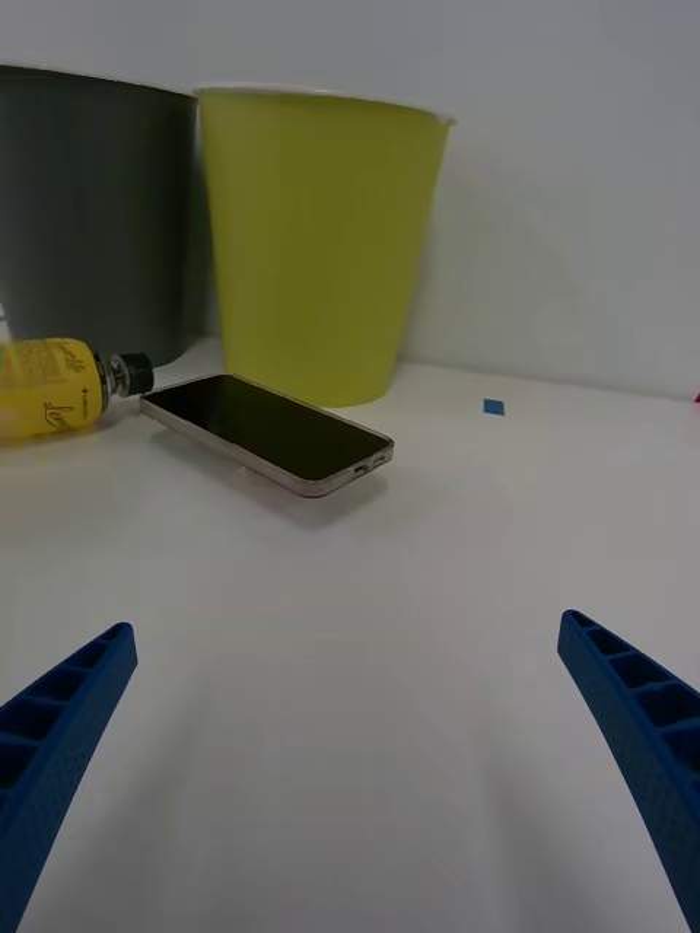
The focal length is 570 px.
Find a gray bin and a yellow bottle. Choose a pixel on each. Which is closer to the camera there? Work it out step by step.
Gray bin: pixel (94, 201), depth ≈ 44.5 cm
Yellow bottle: pixel (61, 384), depth ≈ 37.8 cm
Compare the depths: 37.8 < 44.5
Answer: yellow bottle
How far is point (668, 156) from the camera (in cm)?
51.2
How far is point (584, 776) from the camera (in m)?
0.206
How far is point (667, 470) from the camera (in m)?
0.451
